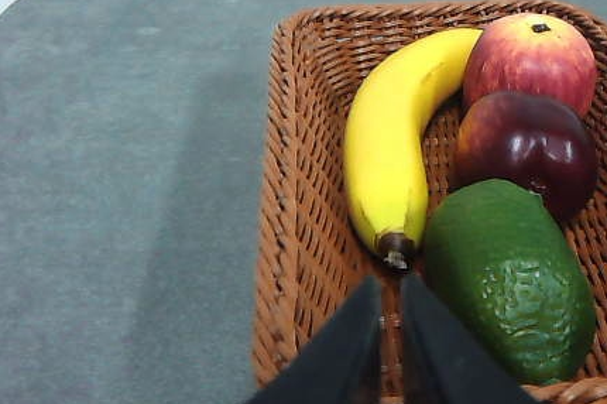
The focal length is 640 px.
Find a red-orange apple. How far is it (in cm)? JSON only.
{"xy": [531, 60], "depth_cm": 32.3}
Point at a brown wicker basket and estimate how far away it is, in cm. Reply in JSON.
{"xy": [299, 225], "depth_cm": 22.5}
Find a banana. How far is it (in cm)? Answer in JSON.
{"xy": [393, 141], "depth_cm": 29.9}
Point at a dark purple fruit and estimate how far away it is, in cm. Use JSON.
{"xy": [531, 150], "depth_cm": 27.6}
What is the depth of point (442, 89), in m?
0.365
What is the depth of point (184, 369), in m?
0.250
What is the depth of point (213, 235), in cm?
31.5
